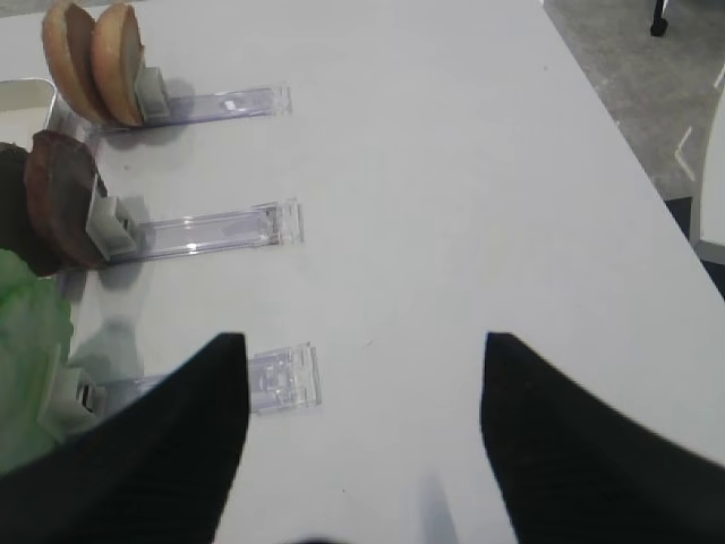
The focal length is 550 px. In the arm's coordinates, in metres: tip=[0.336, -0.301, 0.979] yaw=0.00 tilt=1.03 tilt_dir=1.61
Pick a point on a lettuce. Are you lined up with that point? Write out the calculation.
Lettuce: at (28, 351)
Going straight down, the gripper lands: below the picture
Gap right in the picture ≈ -0.162 m
Gap up in the picture ≈ 0.075 m
Picture right, in the arm's axes = (cos(yaw), sin(yaw)) = (cos(0.00), sin(0.00)) = (1.000, 0.000)
Picture up, in the arm's axes = (-sin(yaw), cos(yaw)) = (0.000, 1.000)
Move = gap right * picture right + gap up * picture up = -0.162 * (1.000, 0.000) + 0.075 * (0.000, 1.000) = (-0.162, 0.075) m
Goal = tip + move = (0.336, -0.301) + (-0.162, 0.075) = (0.174, -0.226) m
Length of the move = sqrt((-0.162)^2 + 0.075^2) = 0.179 m
Lined up (within 0.02 m)? 0.179 >= 0.02, so no
